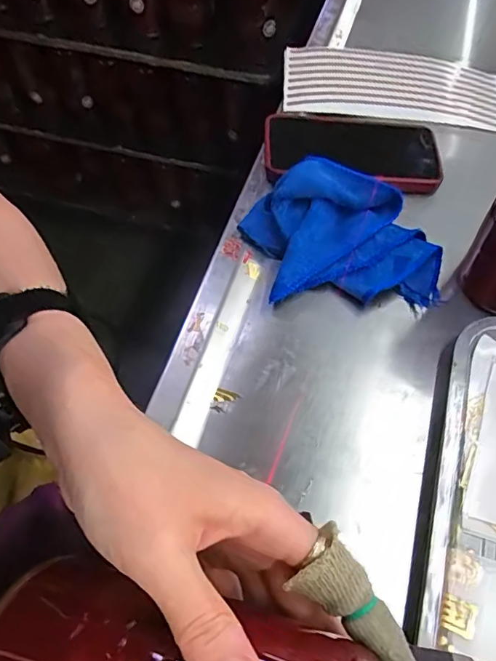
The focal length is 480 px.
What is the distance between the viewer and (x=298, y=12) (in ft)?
3.10

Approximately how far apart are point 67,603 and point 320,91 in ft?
1.72

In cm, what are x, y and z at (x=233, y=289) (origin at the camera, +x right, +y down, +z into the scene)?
(-1.1, -2.9, 39.7)

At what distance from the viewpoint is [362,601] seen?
17.8 centimetres

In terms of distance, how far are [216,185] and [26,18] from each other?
0.45 meters

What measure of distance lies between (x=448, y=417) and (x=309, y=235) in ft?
0.59

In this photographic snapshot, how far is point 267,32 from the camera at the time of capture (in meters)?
0.86

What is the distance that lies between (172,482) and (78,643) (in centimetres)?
8.5

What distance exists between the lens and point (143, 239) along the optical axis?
1.33 meters

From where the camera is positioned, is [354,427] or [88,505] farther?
[354,427]

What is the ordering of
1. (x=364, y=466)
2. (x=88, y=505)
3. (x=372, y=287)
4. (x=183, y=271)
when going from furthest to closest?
(x=183, y=271)
(x=372, y=287)
(x=364, y=466)
(x=88, y=505)

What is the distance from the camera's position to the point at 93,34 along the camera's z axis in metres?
0.99

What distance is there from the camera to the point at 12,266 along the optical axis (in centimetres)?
32.1

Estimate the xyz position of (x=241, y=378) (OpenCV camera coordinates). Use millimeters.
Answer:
(-4, 40, 358)

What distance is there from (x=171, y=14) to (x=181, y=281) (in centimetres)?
60.2

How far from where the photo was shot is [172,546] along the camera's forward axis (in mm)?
155

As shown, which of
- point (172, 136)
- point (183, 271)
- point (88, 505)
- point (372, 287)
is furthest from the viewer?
point (183, 271)

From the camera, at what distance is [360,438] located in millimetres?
334

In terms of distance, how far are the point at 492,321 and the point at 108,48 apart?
2.903ft

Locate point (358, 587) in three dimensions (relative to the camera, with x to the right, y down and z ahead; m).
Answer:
(0.045, 0.105, 0.179)

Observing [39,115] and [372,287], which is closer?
[372,287]

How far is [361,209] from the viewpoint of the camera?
1.393ft

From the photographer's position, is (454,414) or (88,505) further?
(454,414)
